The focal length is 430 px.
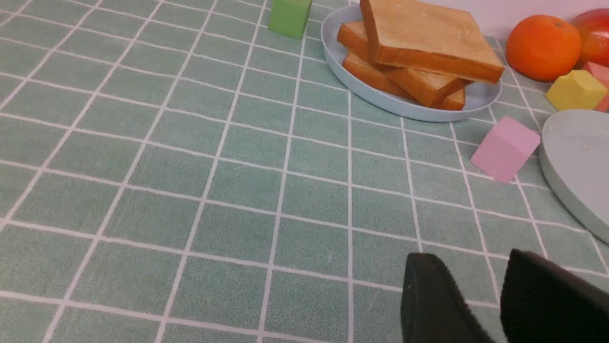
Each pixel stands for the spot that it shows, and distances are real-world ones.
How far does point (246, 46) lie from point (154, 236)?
0.734 feet

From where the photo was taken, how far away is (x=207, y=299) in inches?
8.83

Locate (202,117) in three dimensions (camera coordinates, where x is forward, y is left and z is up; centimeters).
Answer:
(32.0, 7.8, 4.4)

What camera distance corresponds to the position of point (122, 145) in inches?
11.19

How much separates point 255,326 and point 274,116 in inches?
6.84

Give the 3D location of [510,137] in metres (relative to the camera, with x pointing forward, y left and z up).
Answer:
(0.332, -0.157, 0.030)

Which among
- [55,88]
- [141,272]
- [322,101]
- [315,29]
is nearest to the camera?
[141,272]

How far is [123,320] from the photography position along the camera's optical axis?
20.8 cm

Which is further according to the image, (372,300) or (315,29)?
(315,29)

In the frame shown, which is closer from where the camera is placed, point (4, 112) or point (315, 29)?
point (4, 112)

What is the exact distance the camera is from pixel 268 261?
0.814 ft

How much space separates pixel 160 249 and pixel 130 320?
1.63 inches

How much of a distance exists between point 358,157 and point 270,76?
11.4cm

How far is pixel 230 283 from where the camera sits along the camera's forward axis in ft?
0.766

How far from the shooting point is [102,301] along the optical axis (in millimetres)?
212

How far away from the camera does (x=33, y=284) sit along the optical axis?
210 mm

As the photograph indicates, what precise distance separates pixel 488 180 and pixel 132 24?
1.095ft

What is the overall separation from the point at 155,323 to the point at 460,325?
0.551ft

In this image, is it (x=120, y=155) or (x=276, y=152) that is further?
(x=276, y=152)

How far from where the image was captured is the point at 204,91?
342 millimetres

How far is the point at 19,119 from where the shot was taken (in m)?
0.280

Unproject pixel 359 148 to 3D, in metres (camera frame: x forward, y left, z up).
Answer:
(0.337, -0.041, 0.022)

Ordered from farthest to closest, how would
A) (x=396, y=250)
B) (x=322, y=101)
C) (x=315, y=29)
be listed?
(x=315, y=29) > (x=322, y=101) > (x=396, y=250)
